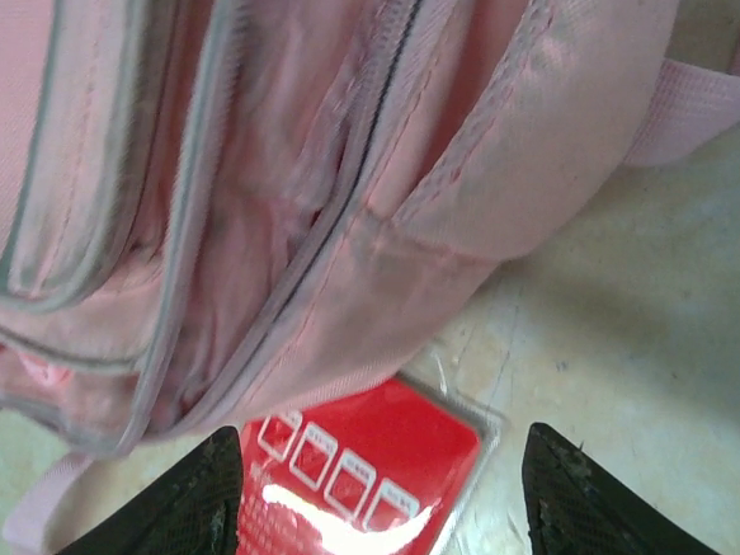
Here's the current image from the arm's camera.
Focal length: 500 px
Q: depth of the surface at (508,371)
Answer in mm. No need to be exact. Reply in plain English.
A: Seen from the camera, the surface at (508,371) lies at a depth of 145 mm.
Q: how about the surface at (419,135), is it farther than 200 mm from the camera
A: no
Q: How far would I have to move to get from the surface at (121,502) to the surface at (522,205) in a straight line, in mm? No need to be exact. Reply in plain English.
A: Measured point to point, the surface at (121,502) and the surface at (522,205) are 229 mm apart.
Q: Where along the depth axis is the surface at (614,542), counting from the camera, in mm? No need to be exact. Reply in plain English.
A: The surface at (614,542) is at a depth of 62 mm.
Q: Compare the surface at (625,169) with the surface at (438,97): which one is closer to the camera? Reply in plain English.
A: Of the surface at (625,169) and the surface at (438,97), the one in front from the camera's view is the surface at (438,97).
